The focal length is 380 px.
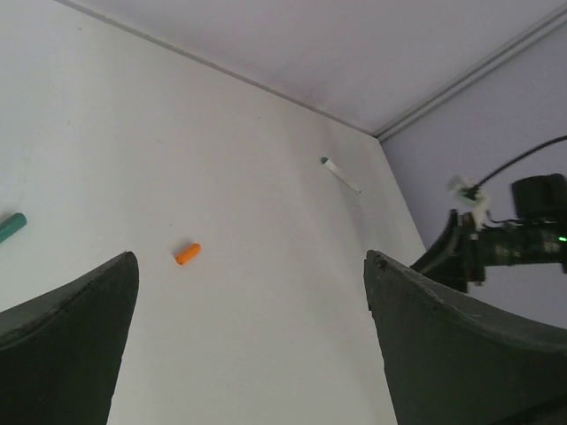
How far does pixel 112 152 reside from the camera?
0.401 m

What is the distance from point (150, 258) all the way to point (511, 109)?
0.826 meters

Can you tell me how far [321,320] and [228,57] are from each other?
17.58 inches

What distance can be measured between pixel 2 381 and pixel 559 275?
0.926 metres

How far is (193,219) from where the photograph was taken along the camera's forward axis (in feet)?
1.448

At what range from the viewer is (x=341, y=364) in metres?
0.511

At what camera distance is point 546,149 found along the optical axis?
806 mm

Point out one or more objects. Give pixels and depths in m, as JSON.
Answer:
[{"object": "green-tipped pen", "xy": [340, 173], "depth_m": 0.747}, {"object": "green cap", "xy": [6, 228], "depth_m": 0.287}, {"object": "orange cap", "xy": [187, 254], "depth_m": 0.405}]

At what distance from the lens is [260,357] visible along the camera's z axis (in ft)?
1.382

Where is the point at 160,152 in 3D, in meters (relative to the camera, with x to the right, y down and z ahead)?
(-0.149, -0.072, 0.451)

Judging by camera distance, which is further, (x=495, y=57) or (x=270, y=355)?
(x=495, y=57)

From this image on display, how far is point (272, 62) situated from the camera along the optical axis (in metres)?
0.676

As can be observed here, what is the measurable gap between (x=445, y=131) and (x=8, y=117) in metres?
0.884

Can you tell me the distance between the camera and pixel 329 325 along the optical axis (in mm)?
529

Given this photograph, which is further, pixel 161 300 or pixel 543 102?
pixel 543 102

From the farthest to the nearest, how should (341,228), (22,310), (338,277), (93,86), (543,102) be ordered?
(543,102), (341,228), (338,277), (93,86), (22,310)

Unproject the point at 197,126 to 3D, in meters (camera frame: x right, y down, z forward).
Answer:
(-0.120, -0.120, 0.520)

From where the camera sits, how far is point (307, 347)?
48.0 cm
